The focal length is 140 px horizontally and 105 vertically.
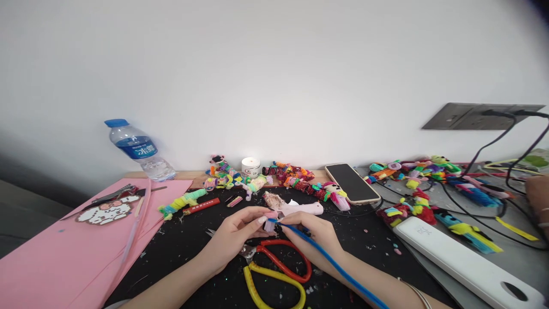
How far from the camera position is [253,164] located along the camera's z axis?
14.80 inches

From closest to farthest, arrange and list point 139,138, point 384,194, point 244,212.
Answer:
1. point 244,212
2. point 139,138
3. point 384,194

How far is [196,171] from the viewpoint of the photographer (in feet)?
1.425

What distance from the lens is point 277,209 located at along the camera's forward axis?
296 mm

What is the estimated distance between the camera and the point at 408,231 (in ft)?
0.862

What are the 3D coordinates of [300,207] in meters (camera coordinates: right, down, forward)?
(0.060, 0.159, 0.306)

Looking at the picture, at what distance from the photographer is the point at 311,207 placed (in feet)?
1.011

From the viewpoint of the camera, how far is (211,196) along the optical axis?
34.8cm

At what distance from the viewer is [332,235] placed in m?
0.197

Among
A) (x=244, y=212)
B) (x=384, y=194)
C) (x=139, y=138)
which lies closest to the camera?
(x=244, y=212)

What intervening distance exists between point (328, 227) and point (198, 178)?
38.1 centimetres

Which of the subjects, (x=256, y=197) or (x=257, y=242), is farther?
(x=256, y=197)

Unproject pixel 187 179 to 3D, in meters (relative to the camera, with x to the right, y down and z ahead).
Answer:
(-0.264, 0.097, 0.410)

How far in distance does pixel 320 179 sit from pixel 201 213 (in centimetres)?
34.5

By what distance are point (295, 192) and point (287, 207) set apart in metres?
0.079

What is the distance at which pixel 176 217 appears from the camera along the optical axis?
297 millimetres

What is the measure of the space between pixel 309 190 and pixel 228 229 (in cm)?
21.4

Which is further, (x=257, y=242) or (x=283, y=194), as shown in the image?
(x=283, y=194)

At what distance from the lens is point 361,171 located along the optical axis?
1.504 ft

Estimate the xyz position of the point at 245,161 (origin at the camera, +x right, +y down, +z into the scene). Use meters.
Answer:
(-0.083, 0.027, 0.384)

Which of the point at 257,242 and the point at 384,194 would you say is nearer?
the point at 257,242

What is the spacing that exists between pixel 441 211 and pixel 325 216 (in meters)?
0.257

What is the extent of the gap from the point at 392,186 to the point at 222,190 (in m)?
0.491
